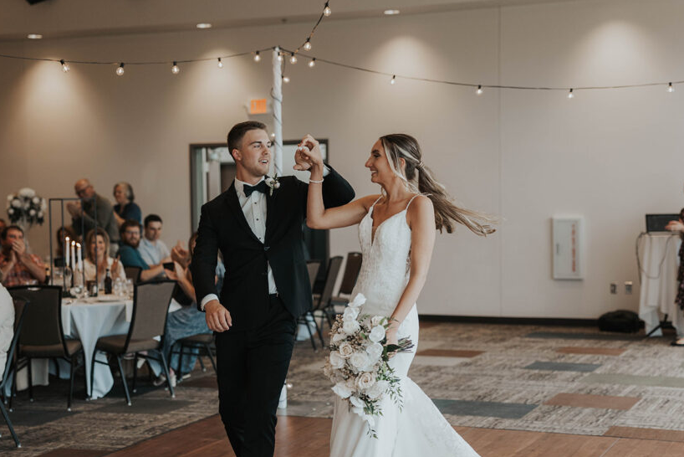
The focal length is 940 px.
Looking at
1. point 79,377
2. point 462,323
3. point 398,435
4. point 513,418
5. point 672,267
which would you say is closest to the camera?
point 398,435

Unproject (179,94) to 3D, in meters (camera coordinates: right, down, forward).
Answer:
(-2.31, -1.89, 13.39)

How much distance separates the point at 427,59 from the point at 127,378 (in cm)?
621

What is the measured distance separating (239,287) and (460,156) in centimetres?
859

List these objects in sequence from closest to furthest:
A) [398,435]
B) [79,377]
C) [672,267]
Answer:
[398,435]
[79,377]
[672,267]

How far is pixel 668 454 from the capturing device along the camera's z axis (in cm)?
527

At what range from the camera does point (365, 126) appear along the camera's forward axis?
1258 cm

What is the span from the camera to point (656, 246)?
1039cm

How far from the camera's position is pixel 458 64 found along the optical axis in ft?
39.9

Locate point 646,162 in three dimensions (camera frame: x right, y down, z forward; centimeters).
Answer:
(362, -78, 1135)

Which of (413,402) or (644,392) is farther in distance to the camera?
(644,392)

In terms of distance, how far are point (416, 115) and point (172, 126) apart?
3544 millimetres

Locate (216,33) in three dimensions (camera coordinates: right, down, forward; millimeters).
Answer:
(-1751, -2714, 13160)

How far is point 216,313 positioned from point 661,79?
9.01 meters

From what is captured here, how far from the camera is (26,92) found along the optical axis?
14.0m

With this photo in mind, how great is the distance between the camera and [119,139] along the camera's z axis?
1367 centimetres

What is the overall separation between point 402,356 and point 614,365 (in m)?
5.56

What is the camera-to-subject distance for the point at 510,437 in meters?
5.82

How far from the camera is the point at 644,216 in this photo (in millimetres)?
11424

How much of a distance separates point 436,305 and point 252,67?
410 cm

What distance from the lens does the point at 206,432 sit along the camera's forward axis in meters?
6.10

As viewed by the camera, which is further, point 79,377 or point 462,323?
point 462,323

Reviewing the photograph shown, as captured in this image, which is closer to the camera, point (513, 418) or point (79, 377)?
point (513, 418)
